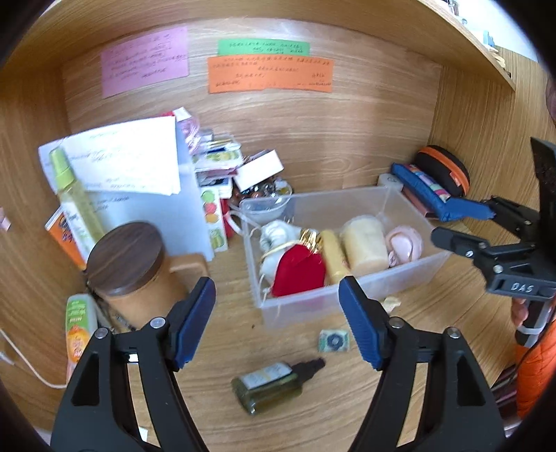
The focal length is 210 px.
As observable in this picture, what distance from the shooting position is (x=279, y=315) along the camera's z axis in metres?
0.20

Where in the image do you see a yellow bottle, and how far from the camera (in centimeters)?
(334, 254), 26.1 centimeters

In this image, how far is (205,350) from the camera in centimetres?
19.9

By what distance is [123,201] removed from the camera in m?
0.21

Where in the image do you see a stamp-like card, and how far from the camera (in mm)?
(334,341), 200 mm

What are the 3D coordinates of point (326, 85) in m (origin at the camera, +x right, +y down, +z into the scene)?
(0.083, -0.242, 0.307)

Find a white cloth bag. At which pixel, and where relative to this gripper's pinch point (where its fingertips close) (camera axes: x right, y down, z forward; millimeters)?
[278,233], offset (1, -25, 132)

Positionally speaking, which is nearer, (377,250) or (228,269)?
(377,250)

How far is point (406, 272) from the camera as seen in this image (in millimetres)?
207

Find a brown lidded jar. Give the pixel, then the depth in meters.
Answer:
(132,268), 0.144 meters

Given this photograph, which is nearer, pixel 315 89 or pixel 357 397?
pixel 357 397

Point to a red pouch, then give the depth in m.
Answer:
(299,269), 0.222 m

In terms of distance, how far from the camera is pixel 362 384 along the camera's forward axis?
168 millimetres

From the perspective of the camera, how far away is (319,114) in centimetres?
34.1

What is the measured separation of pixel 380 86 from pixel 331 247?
33.8 centimetres

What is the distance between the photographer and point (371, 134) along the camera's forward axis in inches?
15.45

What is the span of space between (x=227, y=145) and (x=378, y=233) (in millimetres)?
231

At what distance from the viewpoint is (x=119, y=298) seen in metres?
0.13

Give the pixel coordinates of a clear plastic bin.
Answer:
(312, 302)

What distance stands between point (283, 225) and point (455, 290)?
30.0 cm

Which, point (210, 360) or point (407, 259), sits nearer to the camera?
point (210, 360)

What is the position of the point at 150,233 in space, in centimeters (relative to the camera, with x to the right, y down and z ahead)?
(-12.0, 0.8, 17.6)

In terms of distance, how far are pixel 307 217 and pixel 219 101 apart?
23.1cm
